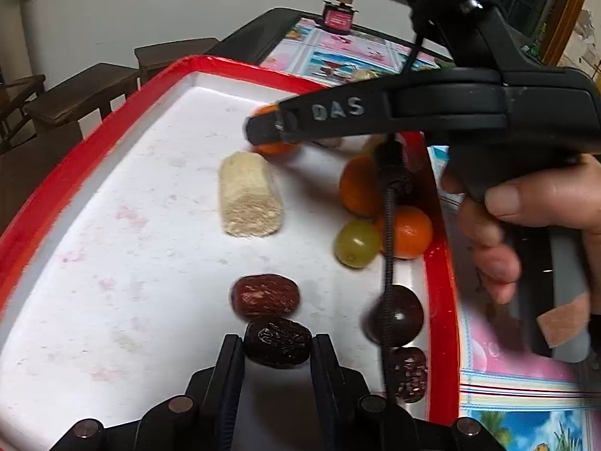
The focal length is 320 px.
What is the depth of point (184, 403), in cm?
7.7
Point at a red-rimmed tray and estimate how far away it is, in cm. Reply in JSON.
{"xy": [69, 174], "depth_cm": 14.1}
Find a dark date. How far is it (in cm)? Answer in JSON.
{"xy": [278, 343], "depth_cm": 11.9}
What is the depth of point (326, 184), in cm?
20.1
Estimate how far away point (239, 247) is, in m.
0.160
